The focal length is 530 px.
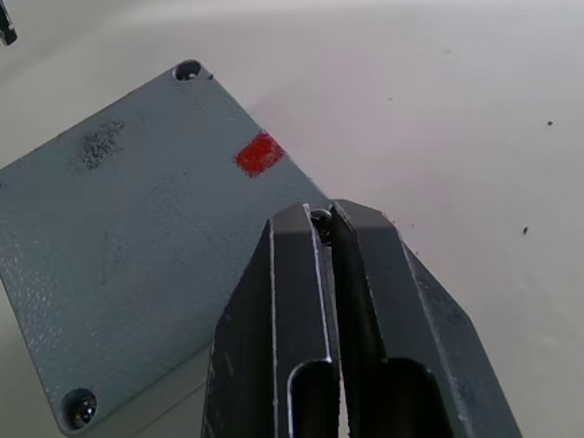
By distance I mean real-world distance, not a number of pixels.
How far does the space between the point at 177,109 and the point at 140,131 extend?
0.011 metres

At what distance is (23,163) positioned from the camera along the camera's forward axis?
0.133m

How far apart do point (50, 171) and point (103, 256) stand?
0.032 meters

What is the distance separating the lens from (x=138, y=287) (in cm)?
11.0

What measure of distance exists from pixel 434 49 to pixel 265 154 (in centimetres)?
11.9

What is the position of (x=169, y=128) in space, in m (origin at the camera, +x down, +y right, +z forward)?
(-0.023, -0.031, 0.133)

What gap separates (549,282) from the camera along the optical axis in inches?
5.93

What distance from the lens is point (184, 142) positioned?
0.426 feet

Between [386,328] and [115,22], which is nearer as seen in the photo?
[386,328]

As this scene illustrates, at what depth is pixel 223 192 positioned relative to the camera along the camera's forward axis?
120 mm

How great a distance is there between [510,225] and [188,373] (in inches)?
4.26

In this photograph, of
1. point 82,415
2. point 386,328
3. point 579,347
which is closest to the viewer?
point 386,328

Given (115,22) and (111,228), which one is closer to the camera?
(111,228)

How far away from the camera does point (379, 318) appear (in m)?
0.065

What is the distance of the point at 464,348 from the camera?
6.6cm

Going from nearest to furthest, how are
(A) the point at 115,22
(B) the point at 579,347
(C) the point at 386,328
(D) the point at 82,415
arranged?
1. (C) the point at 386,328
2. (D) the point at 82,415
3. (B) the point at 579,347
4. (A) the point at 115,22

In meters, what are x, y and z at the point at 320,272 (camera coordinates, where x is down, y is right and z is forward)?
(0.007, 0.004, 0.074)

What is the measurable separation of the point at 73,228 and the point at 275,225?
0.181ft

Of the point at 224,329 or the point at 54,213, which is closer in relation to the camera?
the point at 224,329

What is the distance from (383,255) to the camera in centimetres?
7.5

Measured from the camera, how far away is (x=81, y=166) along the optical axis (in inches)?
5.11

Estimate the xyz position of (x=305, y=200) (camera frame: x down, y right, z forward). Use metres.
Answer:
(-0.004, 0.003, 0.113)
